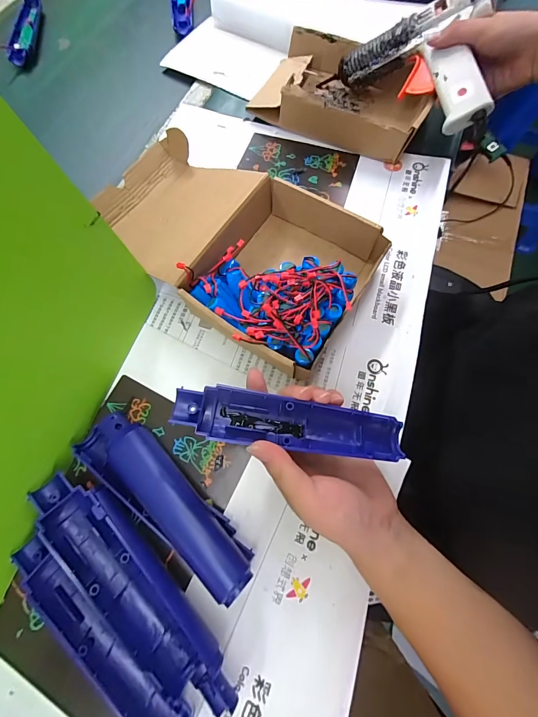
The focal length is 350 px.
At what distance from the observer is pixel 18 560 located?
0.929ft

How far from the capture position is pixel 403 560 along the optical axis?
272mm

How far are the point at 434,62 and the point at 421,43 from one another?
32 mm

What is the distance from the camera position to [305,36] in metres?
0.41

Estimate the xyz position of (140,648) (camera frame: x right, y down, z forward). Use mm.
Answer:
(-88, 190, 261)

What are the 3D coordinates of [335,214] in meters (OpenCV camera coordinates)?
(0.067, -0.150, 0.335)

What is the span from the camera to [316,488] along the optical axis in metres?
0.25

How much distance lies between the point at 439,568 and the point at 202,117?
1.800ft

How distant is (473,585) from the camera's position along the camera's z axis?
287 millimetres

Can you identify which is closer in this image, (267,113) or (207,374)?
(207,374)

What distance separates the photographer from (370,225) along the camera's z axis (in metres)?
0.32

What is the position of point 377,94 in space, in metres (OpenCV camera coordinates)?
(0.150, -0.370, 0.434)

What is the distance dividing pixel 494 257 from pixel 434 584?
0.77 m

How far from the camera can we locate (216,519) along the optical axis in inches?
11.51

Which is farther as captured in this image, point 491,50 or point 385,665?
point 385,665

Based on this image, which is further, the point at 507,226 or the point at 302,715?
the point at 507,226

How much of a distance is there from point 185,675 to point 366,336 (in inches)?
11.60

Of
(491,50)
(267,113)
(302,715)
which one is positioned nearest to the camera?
(302,715)

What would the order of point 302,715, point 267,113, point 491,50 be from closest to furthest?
point 302,715 < point 491,50 < point 267,113

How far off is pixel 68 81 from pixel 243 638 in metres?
0.71

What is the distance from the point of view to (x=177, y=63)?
447 mm

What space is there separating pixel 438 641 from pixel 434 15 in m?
0.58

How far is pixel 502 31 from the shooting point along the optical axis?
30.9cm
